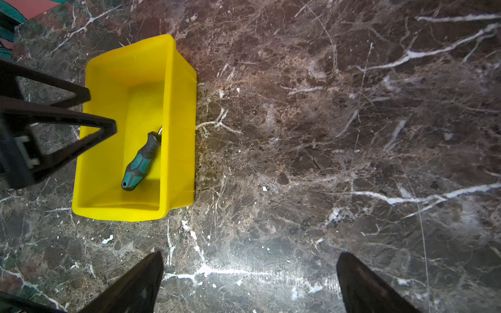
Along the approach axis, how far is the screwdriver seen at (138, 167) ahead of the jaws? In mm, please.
Approximately 188mm.
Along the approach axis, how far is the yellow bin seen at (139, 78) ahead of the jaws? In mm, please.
Approximately 280mm.
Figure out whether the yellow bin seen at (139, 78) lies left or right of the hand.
left
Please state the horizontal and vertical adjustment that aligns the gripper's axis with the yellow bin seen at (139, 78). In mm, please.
The gripper should go 198mm to the left and 67mm up.
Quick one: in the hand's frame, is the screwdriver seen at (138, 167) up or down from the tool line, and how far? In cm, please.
Shift 5.3cm down.
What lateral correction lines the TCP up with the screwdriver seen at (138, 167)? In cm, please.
18.2cm to the left, more or less.
